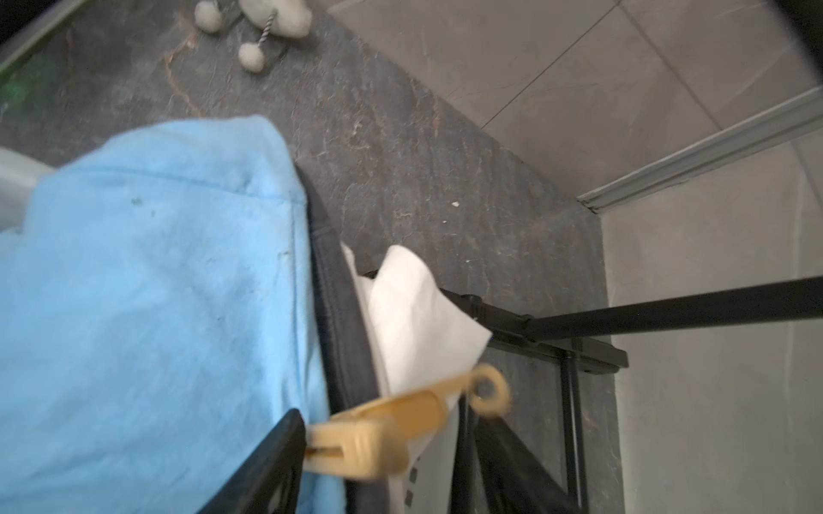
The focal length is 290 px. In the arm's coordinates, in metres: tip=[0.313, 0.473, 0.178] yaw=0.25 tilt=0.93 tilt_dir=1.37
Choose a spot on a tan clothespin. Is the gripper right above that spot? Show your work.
Tan clothespin: at (355, 446)
Going straight down, the gripper lands at: (363, 410)
Gap right in the picture: about -0.019 m
Gap up in the picture: about -0.003 m
Picture right, in the arm's axes = (cos(yaw), sin(yaw)) = (cos(0.25), sin(0.25)) = (0.969, 0.247)
Picture up, in the arm's axes = (-sin(yaw), cos(yaw)) = (-0.247, 0.969)
Move = gap right * picture right + gap up * picture up = -0.019 * (0.969, 0.247) + (-0.003) * (-0.247, 0.969) = (-0.018, -0.008) m
Target = tip + move = (0.313, 0.473) + (-0.018, -0.008) = (0.295, 0.465) m
Length of the move = sqrt((-0.018)^2 + (-0.008)^2) = 0.01970 m
Lined up (within 0.02 m)? 0.01970 < 0.02, so yes
